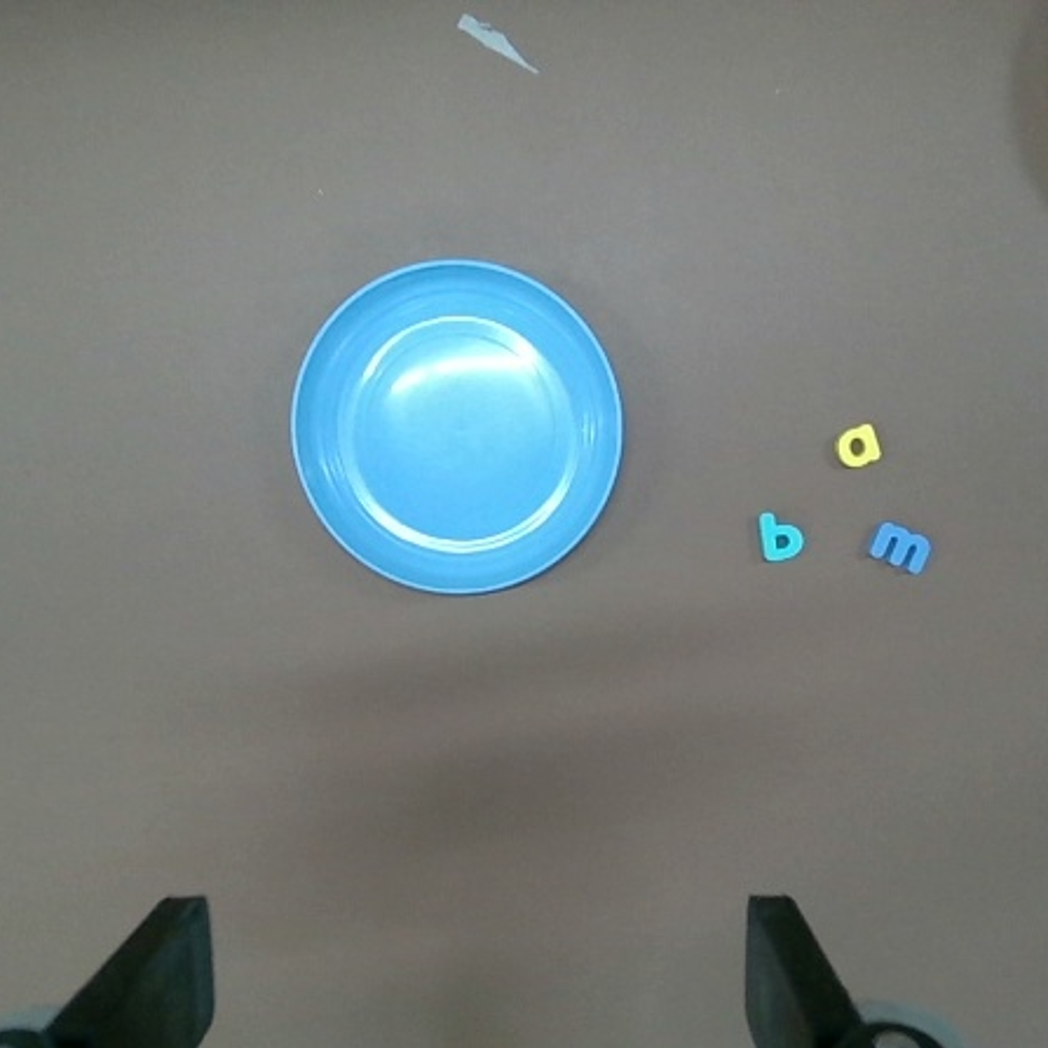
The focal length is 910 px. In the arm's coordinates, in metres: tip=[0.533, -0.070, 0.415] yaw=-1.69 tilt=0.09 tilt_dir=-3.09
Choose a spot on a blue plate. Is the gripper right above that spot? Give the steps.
Blue plate: pixel (456, 399)
Where the gripper would land: (513, 561)
Offset right in the image ≈ -0.033 m
Offset up in the image ≈ 0.099 m
Image right, in the arm's axes = (cos(yaw), sin(yaw)) = (cos(-1.69), sin(-1.69)) = (-0.119, -0.993)
Image up, in the arm's axes = (-sin(yaw), cos(yaw)) = (0.993, -0.119)
Move = offset right × image right + offset up × image up = -0.033 × (-0.119, -0.993) + 0.099 × (0.993, -0.119) = (0.102, 0.021) m
Goal = tip + move = (0.533, -0.070) + (0.102, 0.021) = (0.635, -0.049) m
Length of the move = √(0.102² + 0.021²) = 0.104 m
Lined up (within 0.02 m)? 0.104 ≥ 0.02, so no
